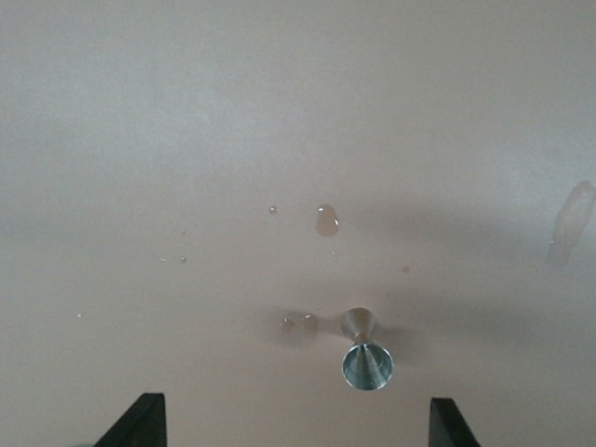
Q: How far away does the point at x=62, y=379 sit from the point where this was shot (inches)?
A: 21.7 inches
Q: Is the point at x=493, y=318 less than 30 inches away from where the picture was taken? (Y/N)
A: Y
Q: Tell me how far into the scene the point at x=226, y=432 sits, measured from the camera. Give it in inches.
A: 21.7 inches
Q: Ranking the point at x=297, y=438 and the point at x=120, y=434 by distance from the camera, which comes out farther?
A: the point at x=297, y=438
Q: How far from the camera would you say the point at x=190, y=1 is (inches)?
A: 19.2 inches
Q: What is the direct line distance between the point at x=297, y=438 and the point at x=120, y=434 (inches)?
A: 18.3 inches
